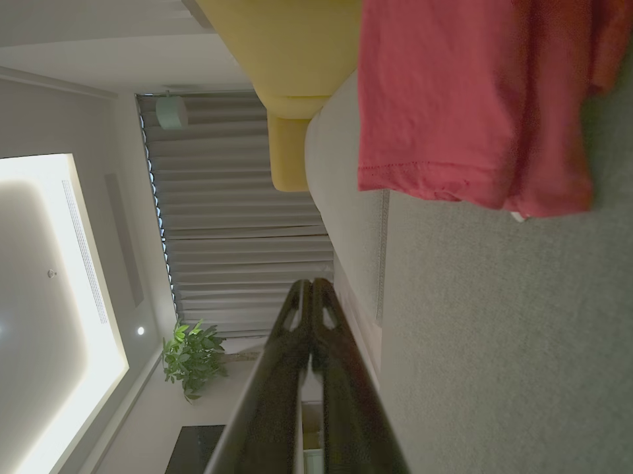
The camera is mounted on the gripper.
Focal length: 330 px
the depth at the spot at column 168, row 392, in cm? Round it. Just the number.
317
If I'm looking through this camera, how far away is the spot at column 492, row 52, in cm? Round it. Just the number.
13
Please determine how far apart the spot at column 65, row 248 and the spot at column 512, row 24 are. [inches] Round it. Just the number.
131
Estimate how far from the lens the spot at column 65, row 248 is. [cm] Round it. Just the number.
264
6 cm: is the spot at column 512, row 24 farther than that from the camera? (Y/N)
Y
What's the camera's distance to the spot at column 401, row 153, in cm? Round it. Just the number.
20
